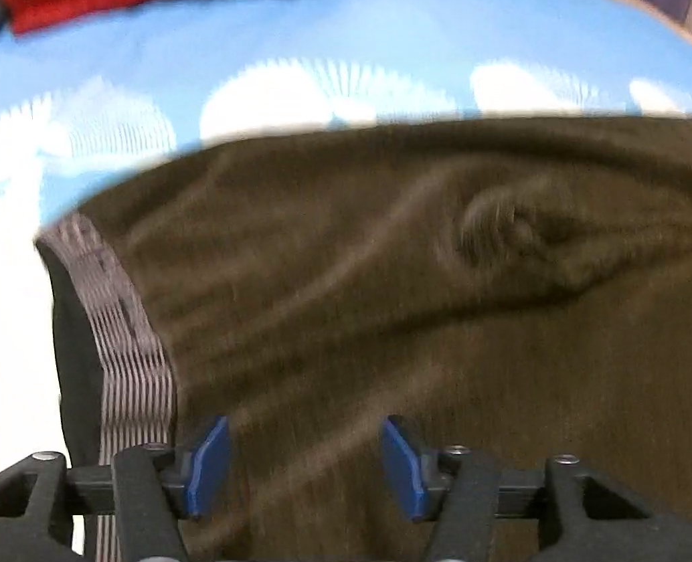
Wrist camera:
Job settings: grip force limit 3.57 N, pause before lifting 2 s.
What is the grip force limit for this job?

3.57 N

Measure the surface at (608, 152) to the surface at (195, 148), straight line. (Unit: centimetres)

42.0 cm.

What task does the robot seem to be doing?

Handling or folding a garment

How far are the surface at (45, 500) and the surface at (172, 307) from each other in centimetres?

22.4 cm.

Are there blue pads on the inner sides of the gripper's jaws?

Yes, both jaws have blue pads on their inner sides.

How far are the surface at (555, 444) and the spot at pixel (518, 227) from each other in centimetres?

16.4 cm.

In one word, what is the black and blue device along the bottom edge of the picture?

Gripper

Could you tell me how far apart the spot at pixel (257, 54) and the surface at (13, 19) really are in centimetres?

45.1 cm.

